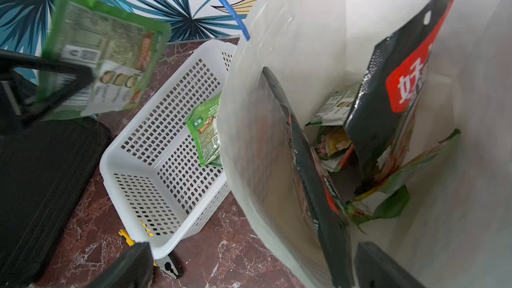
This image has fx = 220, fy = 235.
The basket @ (167,194) is fixed in place. Closer to the camera or farther from it: which way does the green packet @ (100,36) have to go to reach it?

farther

If the robot picked up the basket @ (167,194), which horizontal direction would it need to carry it to reach the bag @ (476,236)?

right

Compared with the bag @ (476,236), is the dark packet @ (323,208) on the right or the left in the picture?

left

which direction does the green packet @ (100,36) need to be dragged to reach the bag @ (476,236), right or left?

right

